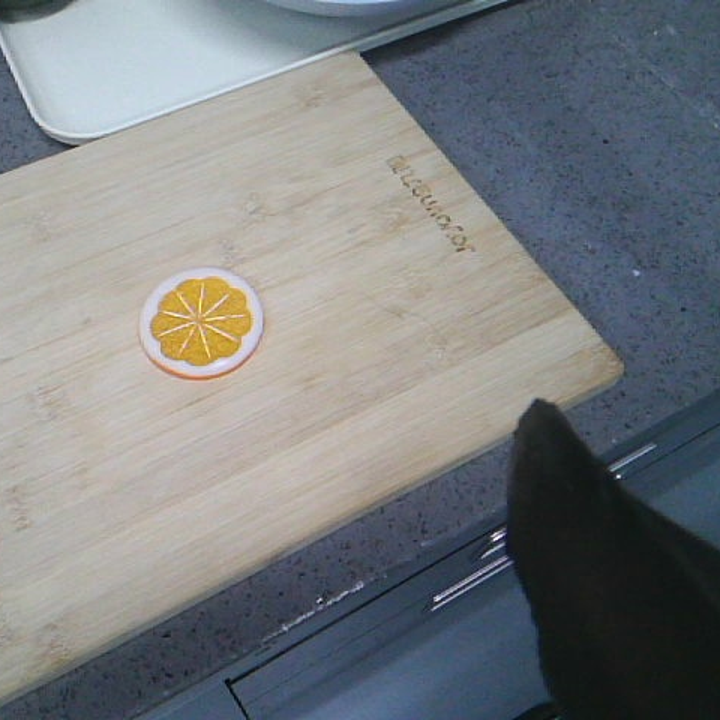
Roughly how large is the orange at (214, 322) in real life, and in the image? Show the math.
Physical size ≈ 5.5 cm
Endpoints: (141, 322), (261, 322)
Size in pixels = 261 − 141 = 120 px
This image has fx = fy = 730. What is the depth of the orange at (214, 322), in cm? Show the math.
Distance from the camera = focal length × physical size / size in pixels = 730 × 5.5 / 120 = 33.5 cm
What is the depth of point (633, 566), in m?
0.077
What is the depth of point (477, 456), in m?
0.313
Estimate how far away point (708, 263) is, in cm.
36.2
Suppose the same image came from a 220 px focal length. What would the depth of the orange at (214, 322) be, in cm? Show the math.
Distance from the camera = focal length × physical size / size in pixels = 220 × 5.5 / 120 = 10.1 cm
